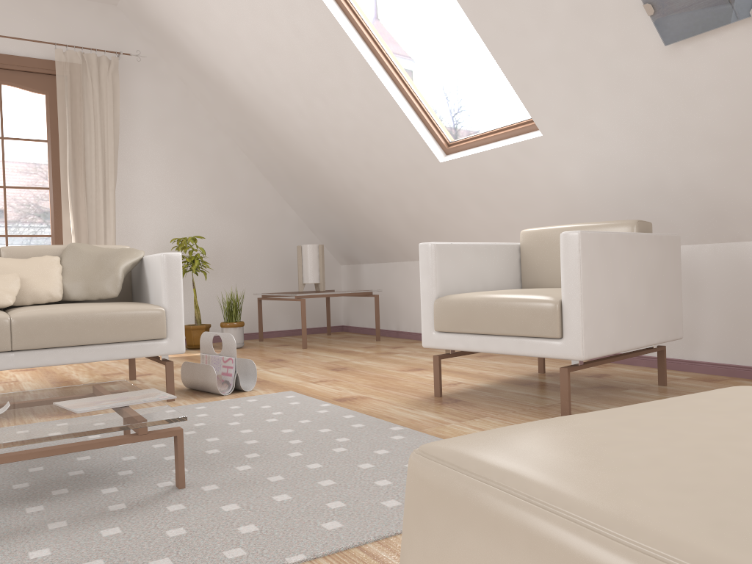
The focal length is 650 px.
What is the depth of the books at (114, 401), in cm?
179.6
